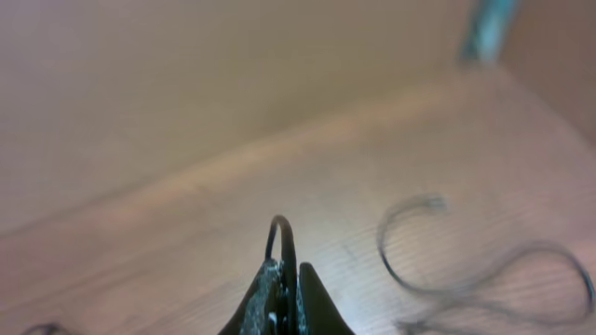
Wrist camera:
Prompt: What distance separates pixel [536, 99] from the camera? A rough figure will do. Say it as you would aloud.
Response: fifty-three centimetres

Prompt: Compute the norm of the vector from pixel [530, 17] to pixel [545, 134]. A rough figure will do. Say it as you would aloud.
Response: twenty centimetres

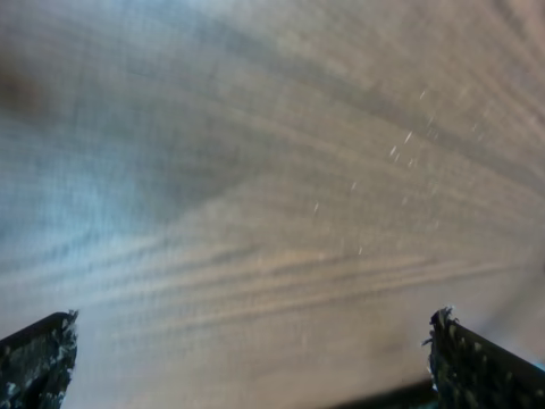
Prompt: What distance separates pixel [189, 136] from the camera? A rough figure will do. Say it as you would aloud.
Response: fourteen centimetres

Prompt: Compute the norm of the vector from pixel [344, 298] to pixel [351, 41]. A rough figure will do. Say it as you would aloud.
Response: eighteen centimetres

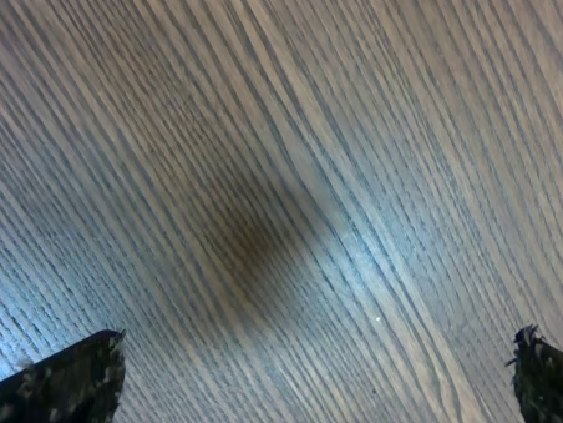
Prompt: What distance separates pixel [80, 416] from the camera? A rough figure will do. Say it as you would aloud.
Response: nine centimetres

Prompt: Compute the norm of the vector from pixel [458, 54] to pixel [80, 416]. A rough figure will do. Say it as you would aloud.
Response: nineteen centimetres

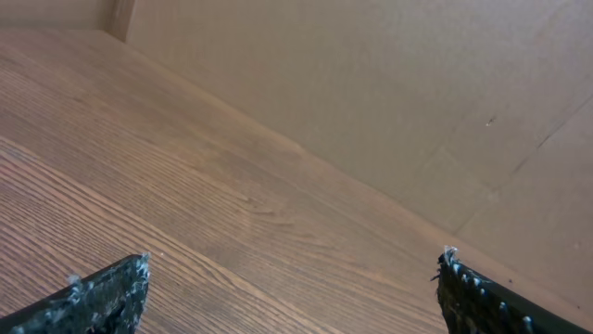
Prompt: What distance separates pixel [99, 161] from the camera? A rough figure will do. Say it as you would aloud.
Response: thirty-three centimetres

Prompt: Compute the norm of the vector from pixel [35, 270] to pixel [204, 39]. A rough figure will do. Say it as you would aloud.
Response: fifty centimetres

